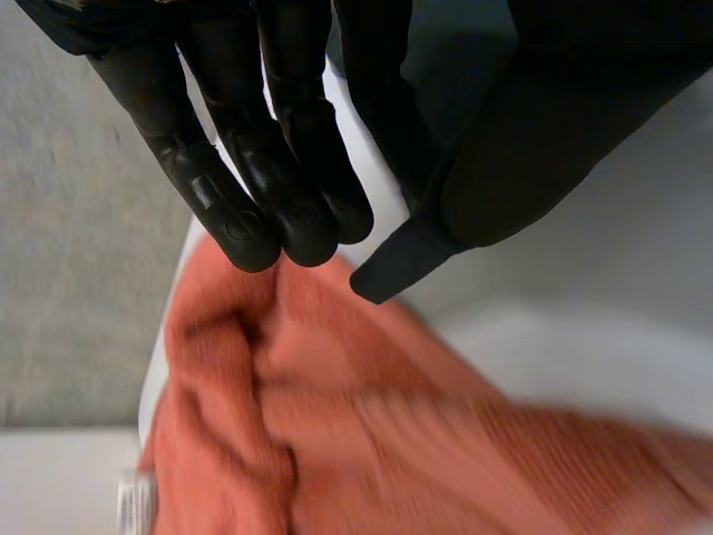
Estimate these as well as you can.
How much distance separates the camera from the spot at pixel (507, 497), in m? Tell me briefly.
About 0.110 m from the camera.
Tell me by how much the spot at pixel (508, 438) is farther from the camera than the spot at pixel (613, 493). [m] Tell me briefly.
It's 0.021 m deeper.
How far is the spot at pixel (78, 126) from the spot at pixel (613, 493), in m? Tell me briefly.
About 0.523 m.
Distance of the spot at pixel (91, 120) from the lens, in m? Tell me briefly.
The spot at pixel (91, 120) sits about 0.444 m away.
